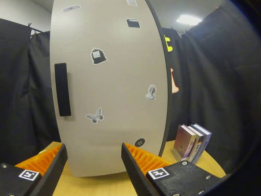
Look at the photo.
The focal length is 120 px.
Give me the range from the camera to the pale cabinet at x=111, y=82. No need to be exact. 30 cm.
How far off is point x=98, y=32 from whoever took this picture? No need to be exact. 27 cm.
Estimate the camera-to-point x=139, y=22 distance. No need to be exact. 31 cm.
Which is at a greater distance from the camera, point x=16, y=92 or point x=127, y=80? Point x=16, y=92.
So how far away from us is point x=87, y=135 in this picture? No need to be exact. 29 cm.
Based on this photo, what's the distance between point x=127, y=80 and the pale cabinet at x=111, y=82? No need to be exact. 4 cm.
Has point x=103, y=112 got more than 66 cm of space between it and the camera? No.
